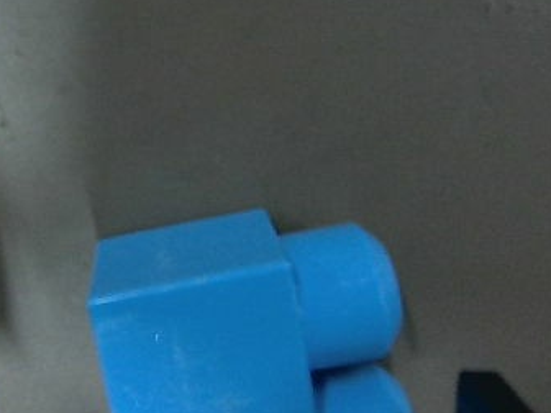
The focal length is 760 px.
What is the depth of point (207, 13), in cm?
15.7
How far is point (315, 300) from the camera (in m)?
0.141
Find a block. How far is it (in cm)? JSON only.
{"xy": [230, 353], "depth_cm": 13.9}
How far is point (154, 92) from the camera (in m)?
0.160
